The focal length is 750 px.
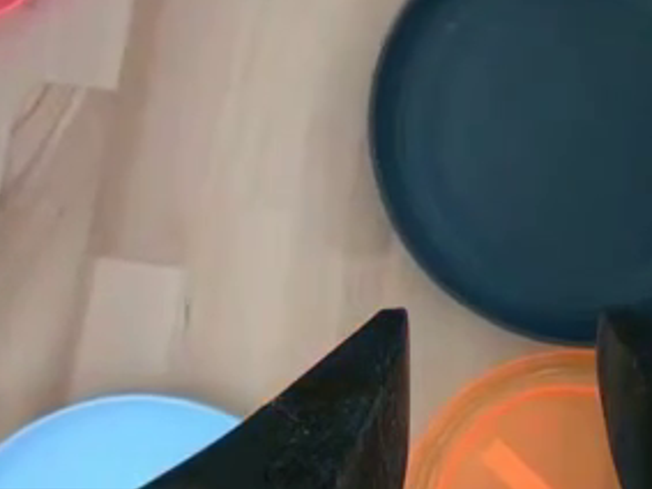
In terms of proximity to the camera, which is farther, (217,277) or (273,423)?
(217,277)

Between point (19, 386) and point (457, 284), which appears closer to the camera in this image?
point (457, 284)

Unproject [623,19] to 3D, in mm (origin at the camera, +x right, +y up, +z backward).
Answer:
(140, 106, -332)

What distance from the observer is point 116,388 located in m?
0.364

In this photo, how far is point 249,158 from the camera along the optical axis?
14.26 inches

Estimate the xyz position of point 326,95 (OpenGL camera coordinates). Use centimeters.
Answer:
(0.1, 7.1, -35.9)

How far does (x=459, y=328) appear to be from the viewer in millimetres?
344

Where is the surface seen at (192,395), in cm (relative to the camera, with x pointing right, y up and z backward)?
(-5.9, -6.8, -35.9)

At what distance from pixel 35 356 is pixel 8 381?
1.7 cm

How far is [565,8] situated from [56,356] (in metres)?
0.287

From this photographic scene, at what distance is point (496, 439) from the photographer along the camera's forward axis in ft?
1.110

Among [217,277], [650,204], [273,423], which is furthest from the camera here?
[217,277]

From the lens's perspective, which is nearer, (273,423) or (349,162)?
(273,423)

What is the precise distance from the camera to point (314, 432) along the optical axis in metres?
0.070

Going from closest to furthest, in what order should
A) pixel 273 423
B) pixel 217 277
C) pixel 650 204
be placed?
1. pixel 273 423
2. pixel 650 204
3. pixel 217 277

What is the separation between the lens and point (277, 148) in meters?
0.361

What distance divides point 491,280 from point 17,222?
223 millimetres

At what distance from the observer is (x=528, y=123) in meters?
0.337

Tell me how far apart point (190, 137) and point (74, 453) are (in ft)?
0.491

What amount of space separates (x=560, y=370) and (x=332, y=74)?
176mm

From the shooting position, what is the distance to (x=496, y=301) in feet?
1.075

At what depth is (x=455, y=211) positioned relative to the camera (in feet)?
1.109

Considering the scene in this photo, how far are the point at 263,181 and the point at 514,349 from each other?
141mm
